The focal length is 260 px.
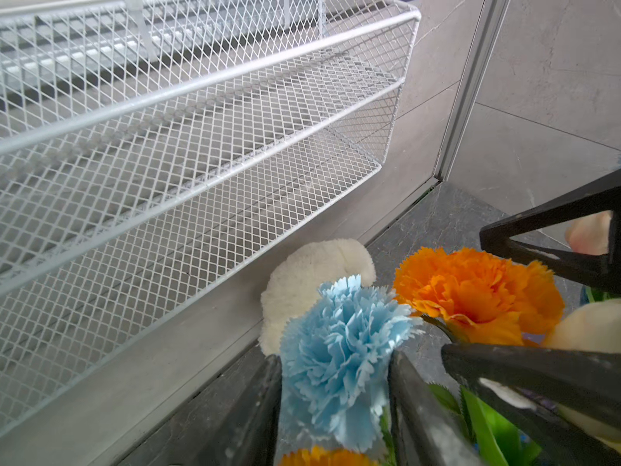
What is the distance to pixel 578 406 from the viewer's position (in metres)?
0.061

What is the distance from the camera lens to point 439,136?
23.99 inches

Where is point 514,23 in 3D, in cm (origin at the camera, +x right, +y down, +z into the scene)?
(38.1, -36.5, 43.6)

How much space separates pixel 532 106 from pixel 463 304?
590 mm

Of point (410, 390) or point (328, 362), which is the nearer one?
point (410, 390)

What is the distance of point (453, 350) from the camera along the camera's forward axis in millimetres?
95

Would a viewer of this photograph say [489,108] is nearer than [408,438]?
No

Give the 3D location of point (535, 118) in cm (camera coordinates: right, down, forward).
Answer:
(45.4, -21.6, 47.6)

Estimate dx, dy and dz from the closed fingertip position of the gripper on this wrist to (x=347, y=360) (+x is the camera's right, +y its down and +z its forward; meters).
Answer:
(0.004, -0.006, -0.006)

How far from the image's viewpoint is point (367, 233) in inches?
23.20

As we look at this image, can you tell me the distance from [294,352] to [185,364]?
0.400 meters

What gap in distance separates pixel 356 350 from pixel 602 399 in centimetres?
6.2

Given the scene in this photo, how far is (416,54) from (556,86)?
0.279 m

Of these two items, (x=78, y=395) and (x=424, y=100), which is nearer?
(x=78, y=395)

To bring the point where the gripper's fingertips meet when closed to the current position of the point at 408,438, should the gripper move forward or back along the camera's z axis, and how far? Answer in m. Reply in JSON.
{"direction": "back", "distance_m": 0.020}

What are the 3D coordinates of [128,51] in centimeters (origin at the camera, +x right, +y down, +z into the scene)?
(-12.2, -11.5, 18.4)

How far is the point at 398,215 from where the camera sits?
0.616 m

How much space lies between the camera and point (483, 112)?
547 millimetres

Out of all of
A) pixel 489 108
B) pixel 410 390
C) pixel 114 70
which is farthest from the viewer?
pixel 489 108

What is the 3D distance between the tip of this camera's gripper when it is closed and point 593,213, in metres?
0.140

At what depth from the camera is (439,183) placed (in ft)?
2.233

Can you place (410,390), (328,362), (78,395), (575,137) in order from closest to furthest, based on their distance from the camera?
(410,390)
(328,362)
(78,395)
(575,137)

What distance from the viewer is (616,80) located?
36.8 centimetres

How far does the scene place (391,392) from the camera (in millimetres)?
90

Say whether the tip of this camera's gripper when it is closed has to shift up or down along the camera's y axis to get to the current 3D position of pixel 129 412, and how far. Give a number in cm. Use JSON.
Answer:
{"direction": "down", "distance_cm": 18.7}

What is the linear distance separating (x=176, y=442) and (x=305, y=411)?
406 millimetres
